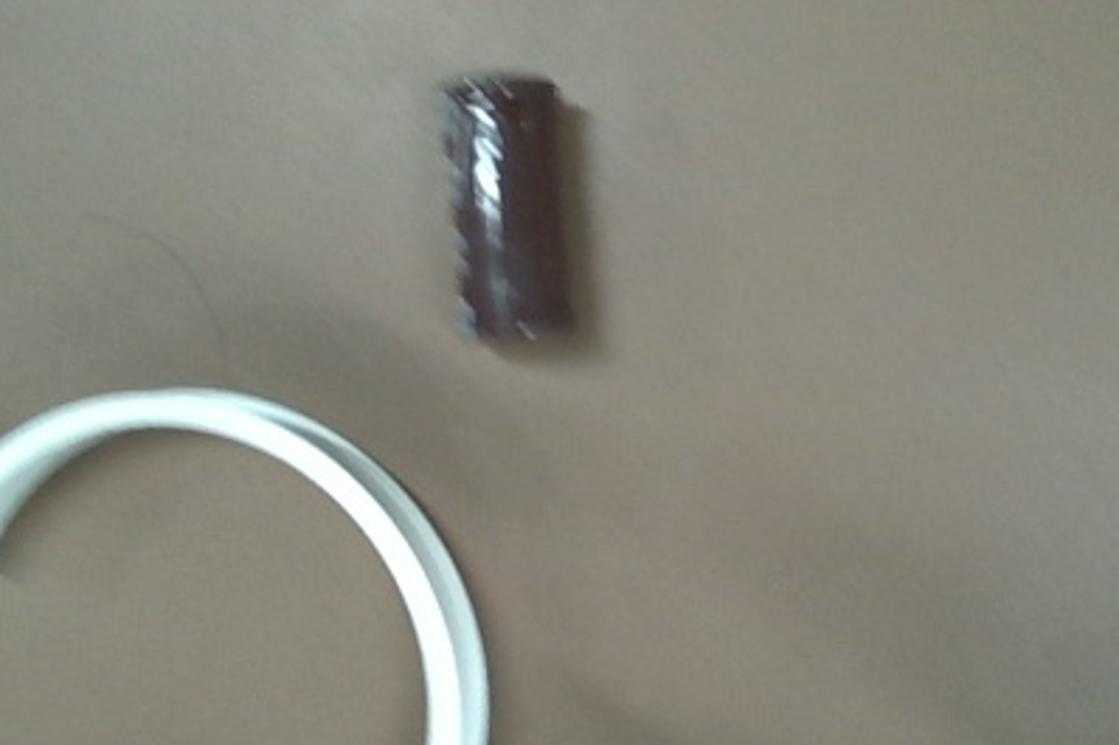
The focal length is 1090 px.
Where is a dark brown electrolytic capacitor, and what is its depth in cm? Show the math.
Position in the image: (501, 144)
Edges: (497, 78), (515, 339)
Apparent size = sqrt((515 - 497)^2 + (339 - 78)^2) = 262 px
Actual size ≈ 6.1 cm
Distance = focal length * actual size / apparent size = 1090 * 6.1 / 262 = 25.4 cm
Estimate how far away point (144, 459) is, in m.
0.30
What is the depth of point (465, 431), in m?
0.29
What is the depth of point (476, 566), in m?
0.29
